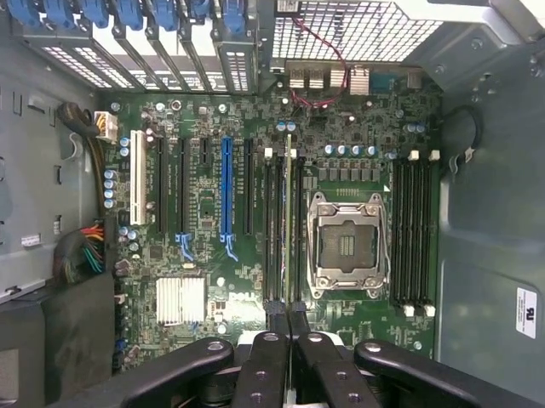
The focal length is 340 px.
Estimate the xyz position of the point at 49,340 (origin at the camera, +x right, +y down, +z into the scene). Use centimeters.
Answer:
(-14.0, 8.4, 20.9)

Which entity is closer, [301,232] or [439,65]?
[439,65]

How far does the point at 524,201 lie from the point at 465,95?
0.354 ft

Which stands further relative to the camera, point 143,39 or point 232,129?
point 232,129

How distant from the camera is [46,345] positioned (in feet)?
0.676

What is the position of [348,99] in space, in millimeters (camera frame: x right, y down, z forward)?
(74, -104, 322)

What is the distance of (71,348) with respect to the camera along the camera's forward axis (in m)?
0.232

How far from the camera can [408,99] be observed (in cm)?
32.6

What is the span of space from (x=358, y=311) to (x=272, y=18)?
267mm

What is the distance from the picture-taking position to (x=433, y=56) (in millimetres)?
254

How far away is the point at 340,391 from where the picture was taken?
76 millimetres

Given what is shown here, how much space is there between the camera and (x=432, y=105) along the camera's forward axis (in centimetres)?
32.8

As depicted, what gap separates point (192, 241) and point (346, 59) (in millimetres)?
215

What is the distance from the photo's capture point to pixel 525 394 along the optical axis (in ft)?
0.724

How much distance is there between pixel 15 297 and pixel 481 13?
1.079 feet

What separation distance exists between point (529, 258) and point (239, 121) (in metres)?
0.255

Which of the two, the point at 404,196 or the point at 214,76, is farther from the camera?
the point at 404,196

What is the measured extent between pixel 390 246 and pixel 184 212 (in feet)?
0.662

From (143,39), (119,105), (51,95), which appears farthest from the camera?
(119,105)

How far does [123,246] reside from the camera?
0.319 m

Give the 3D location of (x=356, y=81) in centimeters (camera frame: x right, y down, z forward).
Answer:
(7.4, -11.2, 29.4)

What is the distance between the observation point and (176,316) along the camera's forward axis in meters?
0.314

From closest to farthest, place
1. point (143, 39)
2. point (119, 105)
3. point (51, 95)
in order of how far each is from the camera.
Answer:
point (143, 39) → point (51, 95) → point (119, 105)
